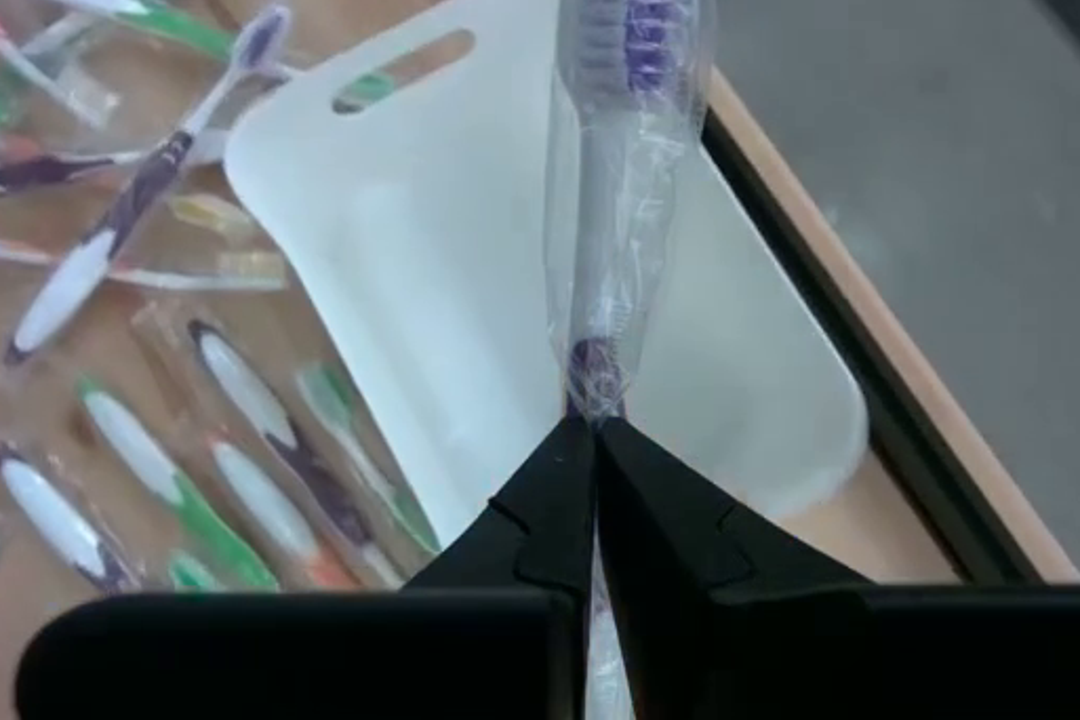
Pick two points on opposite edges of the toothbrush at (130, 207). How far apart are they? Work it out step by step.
True size ~ 19.1 cm
Opposite edges: (7, 365), (287, 9)
Size in pixels = sqrt((287 - 7)**2 + (365 - 9)**2) = 453 px
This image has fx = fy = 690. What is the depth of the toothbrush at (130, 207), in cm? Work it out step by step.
Distance = focal length * true size / size in pixels = 690 * 19.1 / 453 = 29.1 cm
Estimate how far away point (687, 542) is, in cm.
6.7
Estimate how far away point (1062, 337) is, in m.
1.087
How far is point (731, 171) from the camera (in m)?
0.299
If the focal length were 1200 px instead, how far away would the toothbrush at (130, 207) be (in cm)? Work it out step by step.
Distance = focal length * true size / size in pixels = 1200 * 19.1 / 453 = 50.6 cm
